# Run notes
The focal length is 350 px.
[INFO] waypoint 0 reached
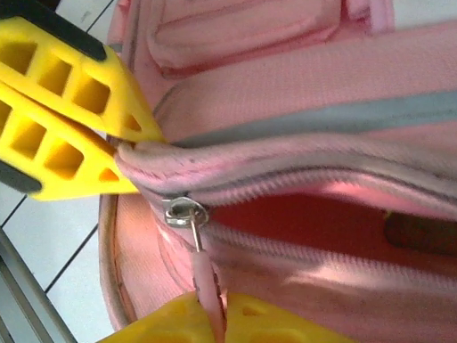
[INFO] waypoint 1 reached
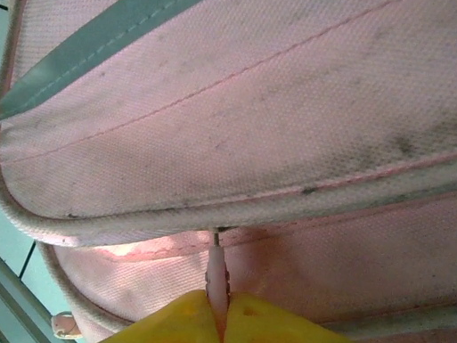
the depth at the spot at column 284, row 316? 76 mm
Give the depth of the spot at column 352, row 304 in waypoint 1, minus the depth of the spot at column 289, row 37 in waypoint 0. -105 mm
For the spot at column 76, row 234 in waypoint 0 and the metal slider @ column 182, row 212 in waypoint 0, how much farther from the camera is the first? 212 mm
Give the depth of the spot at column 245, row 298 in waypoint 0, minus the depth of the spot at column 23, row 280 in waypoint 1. -184 mm
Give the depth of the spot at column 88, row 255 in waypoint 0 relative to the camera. 291 mm
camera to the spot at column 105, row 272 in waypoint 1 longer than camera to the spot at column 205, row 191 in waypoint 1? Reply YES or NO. YES
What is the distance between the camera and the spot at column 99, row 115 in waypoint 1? 105 mm
